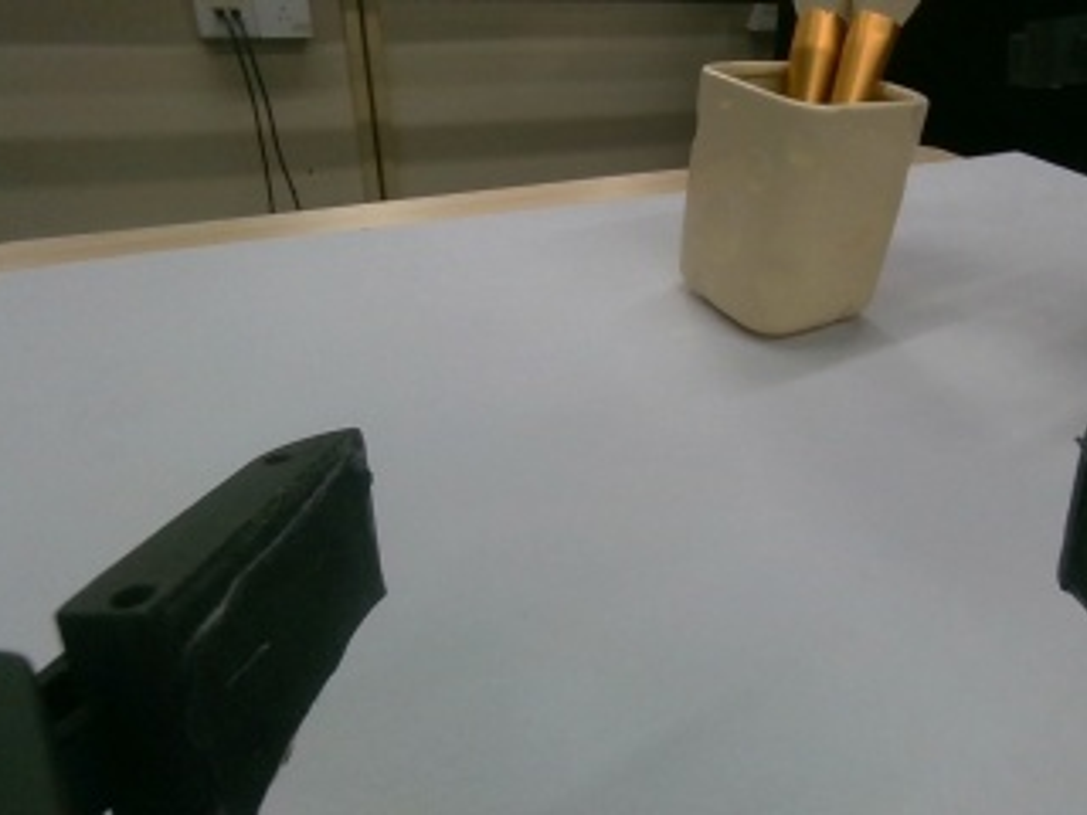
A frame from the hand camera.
Query: Could you tell me whether the cream square ceramic cup would fit into a gap 20 centimeters wide? Write 1 for yes and 0 for no.
Result: 1
Query: From this vantage point, how far off is the cream square ceramic cup? Tell me briefly.
Result: The cream square ceramic cup lies at roughly 30.5 centimeters from the camera.
